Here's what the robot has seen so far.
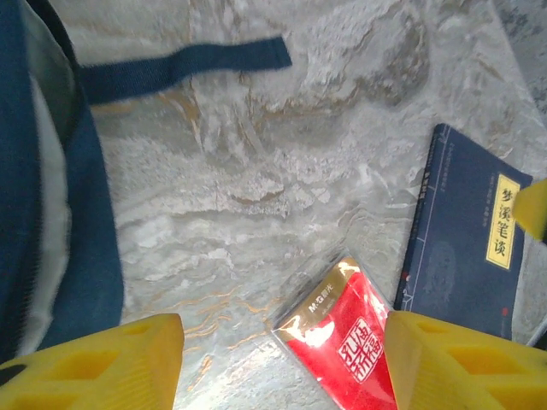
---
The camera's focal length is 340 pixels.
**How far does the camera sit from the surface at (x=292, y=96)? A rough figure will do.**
26 cm

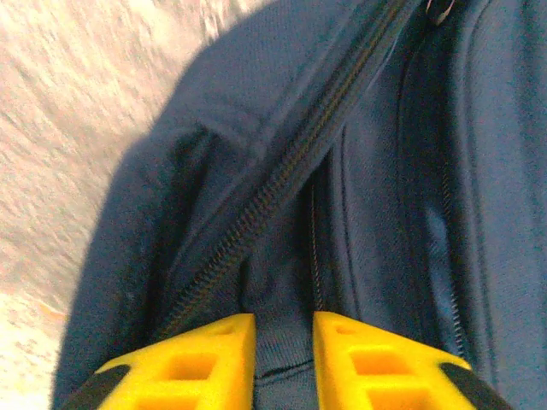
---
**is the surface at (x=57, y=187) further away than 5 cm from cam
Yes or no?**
Yes

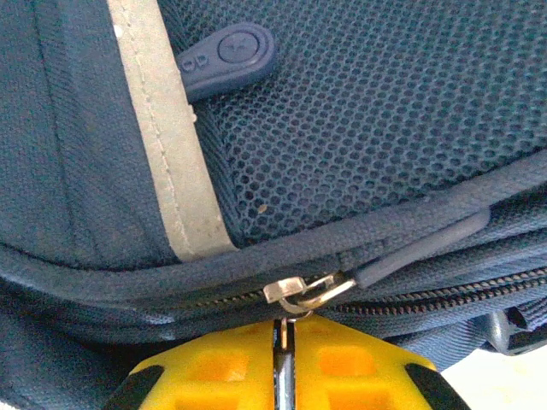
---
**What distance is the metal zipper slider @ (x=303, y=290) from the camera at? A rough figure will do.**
7 cm

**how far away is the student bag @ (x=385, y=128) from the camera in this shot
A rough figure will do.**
7 cm

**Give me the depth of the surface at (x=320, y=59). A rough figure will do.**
8 cm

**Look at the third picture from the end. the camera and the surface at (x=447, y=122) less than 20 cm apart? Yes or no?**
No

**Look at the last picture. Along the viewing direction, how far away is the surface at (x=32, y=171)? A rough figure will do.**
8 cm

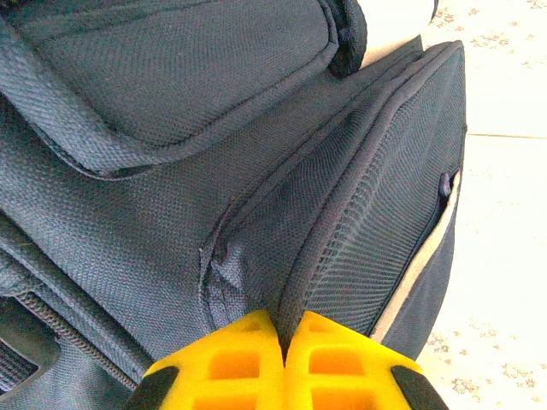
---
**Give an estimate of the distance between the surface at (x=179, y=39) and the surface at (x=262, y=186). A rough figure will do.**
5 cm

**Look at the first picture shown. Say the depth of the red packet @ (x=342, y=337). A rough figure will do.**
24 cm

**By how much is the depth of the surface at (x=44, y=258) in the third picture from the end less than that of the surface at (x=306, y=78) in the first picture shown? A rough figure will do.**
16 cm

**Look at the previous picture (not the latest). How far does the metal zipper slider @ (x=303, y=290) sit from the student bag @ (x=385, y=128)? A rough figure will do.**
4 cm

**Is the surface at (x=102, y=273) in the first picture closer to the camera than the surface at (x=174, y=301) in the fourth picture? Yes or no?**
No

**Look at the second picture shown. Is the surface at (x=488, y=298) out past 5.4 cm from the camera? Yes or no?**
Yes

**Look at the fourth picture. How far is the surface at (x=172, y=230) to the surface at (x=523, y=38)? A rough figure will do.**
57 cm

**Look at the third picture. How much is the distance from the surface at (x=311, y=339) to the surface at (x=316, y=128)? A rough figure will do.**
5 cm

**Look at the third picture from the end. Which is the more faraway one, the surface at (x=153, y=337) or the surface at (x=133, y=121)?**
The surface at (x=133, y=121)

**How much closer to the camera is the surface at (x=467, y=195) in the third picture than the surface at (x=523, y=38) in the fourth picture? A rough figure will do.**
39 cm

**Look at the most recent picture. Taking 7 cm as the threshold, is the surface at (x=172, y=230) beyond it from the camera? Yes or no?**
Yes

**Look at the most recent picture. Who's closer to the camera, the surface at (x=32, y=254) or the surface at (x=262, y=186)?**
The surface at (x=32, y=254)

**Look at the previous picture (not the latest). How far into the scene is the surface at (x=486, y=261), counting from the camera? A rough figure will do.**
7 cm

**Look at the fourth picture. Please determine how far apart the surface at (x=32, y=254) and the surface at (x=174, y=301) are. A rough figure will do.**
4 cm

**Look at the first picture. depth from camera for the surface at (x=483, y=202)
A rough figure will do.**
32 cm

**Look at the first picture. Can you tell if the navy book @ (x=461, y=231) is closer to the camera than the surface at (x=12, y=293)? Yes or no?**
No

